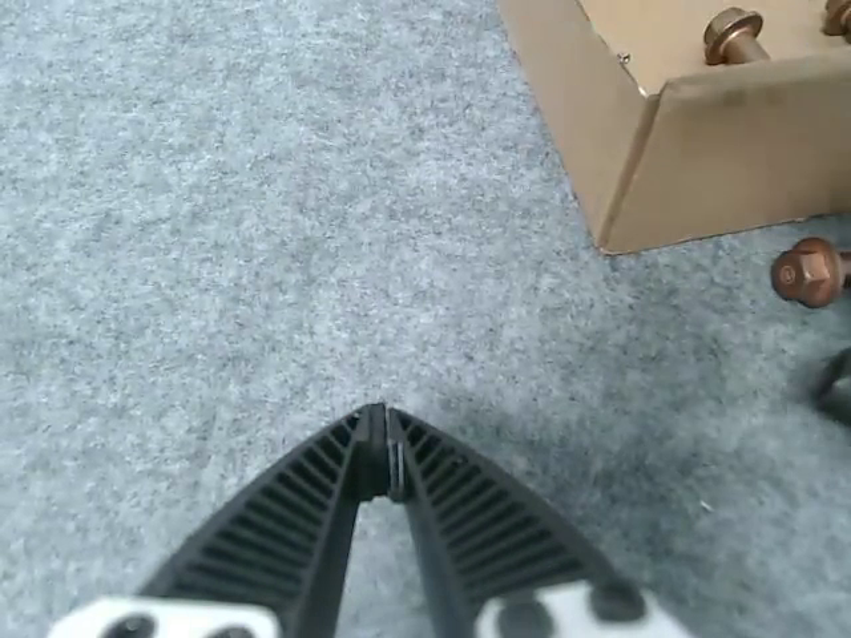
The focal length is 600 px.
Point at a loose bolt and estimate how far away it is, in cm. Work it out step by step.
Location: (807, 270)
Endpoints: (810, 237), (810, 307)
Apparent span = 307 - 237 = 70 px
Real span ~ 2.1 cm
Depth = focal length * real span / apparent span = 600 * 2.1 / 70 = 18.0 cm
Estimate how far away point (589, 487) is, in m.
0.163
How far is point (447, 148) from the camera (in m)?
0.219
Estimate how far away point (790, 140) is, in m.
0.160
